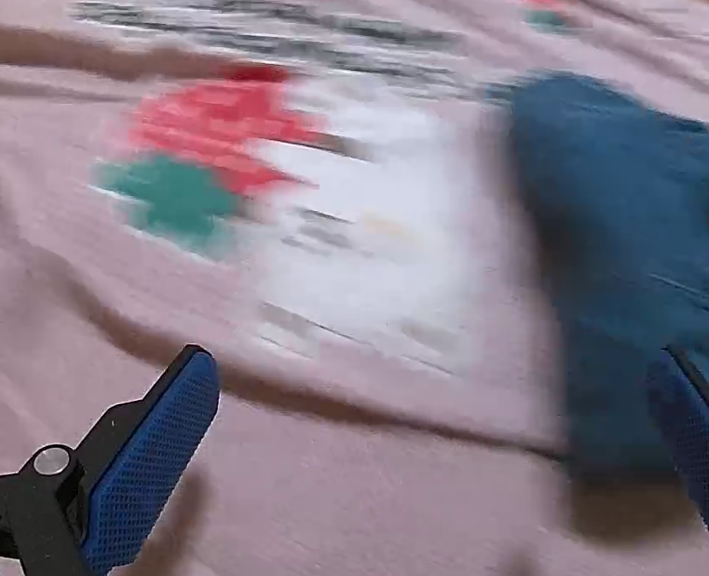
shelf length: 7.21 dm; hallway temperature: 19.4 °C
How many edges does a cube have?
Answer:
A cube has 12 edges.
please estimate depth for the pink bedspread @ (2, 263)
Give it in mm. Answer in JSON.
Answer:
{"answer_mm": 152}
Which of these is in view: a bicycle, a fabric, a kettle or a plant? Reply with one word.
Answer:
Fabric
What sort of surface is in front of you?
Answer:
Wrinkled pink printed fabric
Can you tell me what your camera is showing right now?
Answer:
My camera shows a blurry view of pink printed fabric with a dark blue object on the right and two blue-padded gripper fingers at the edges.
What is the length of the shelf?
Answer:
The shelf is 7.21 dm long.
